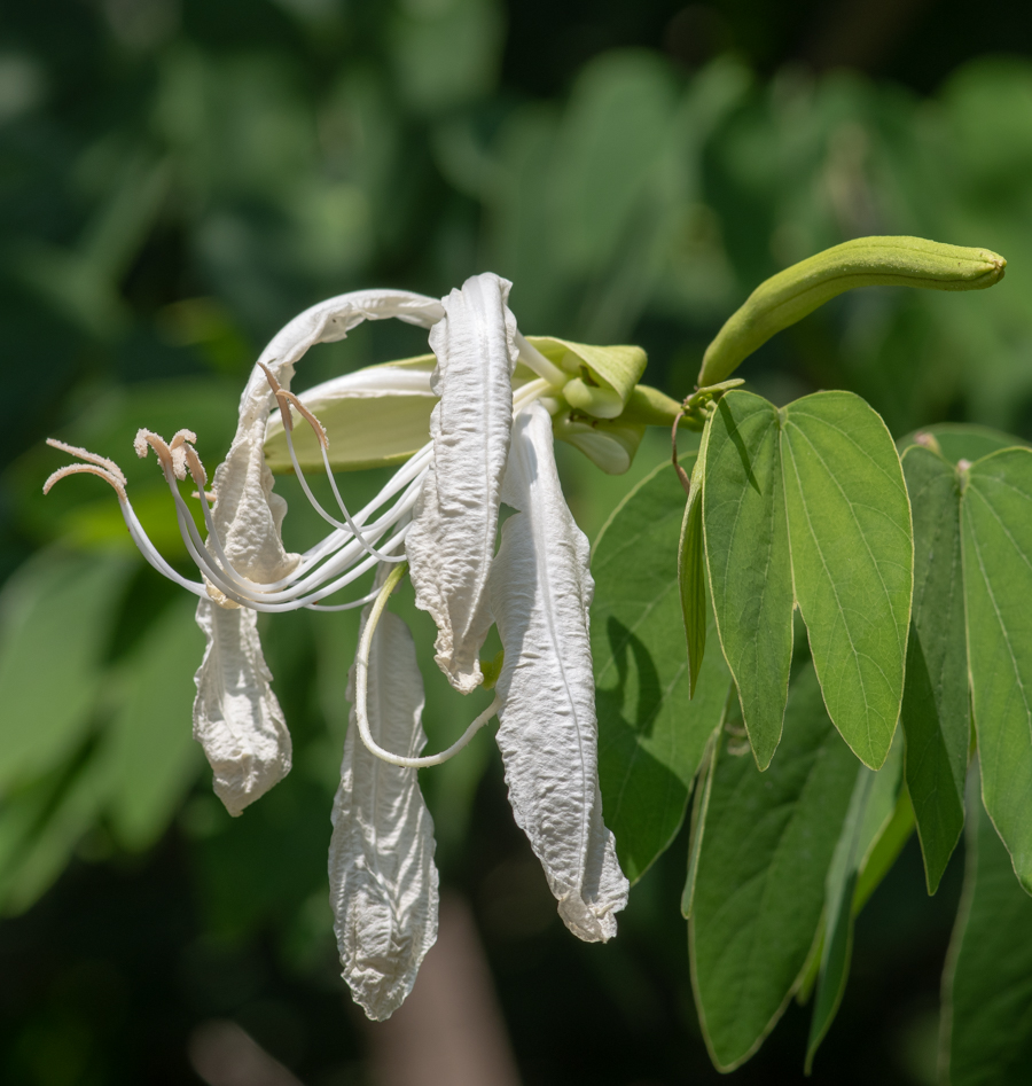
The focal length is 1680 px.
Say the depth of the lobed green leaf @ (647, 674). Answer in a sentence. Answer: The depth is 202 millimeters.
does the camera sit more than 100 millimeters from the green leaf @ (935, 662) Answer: Yes.
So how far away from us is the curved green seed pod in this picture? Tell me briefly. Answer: 188 millimeters or so.
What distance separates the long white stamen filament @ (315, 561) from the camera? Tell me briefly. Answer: 197 millimeters, roughly.
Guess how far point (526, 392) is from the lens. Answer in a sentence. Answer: Its depth is about 200 millimeters.
